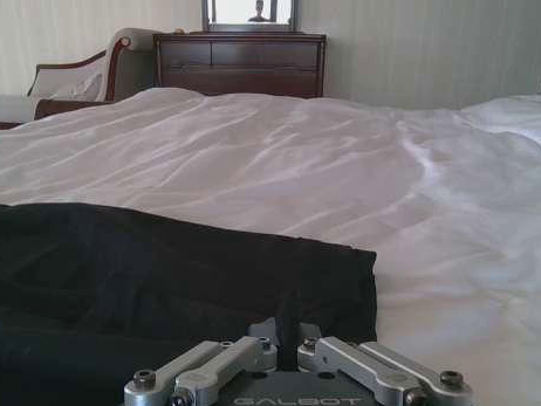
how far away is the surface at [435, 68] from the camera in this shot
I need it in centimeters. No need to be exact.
Around 342 cm.

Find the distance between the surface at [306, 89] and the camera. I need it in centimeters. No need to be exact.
I'd say 311 cm.

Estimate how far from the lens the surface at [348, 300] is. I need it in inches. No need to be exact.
I'd say 14 in.

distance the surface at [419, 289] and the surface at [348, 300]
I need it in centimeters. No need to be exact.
7 cm

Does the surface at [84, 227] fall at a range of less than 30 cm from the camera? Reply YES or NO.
NO

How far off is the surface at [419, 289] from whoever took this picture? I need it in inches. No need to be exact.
Maybe 15 in.

